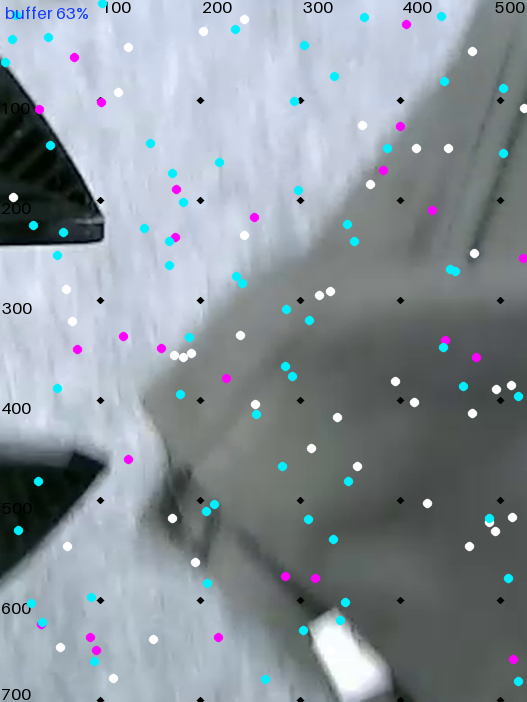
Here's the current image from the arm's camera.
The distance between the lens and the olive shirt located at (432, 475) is 18.5 cm.
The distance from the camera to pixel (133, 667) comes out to 19.2 cm.
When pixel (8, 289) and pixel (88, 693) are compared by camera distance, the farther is pixel (8, 289).
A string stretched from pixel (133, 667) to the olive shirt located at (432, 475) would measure 8.1 cm.
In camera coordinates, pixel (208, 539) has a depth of 19.5 cm.
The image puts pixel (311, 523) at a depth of 18.9 cm.
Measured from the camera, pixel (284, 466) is 19.4 cm away.
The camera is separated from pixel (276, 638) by 18.6 cm.
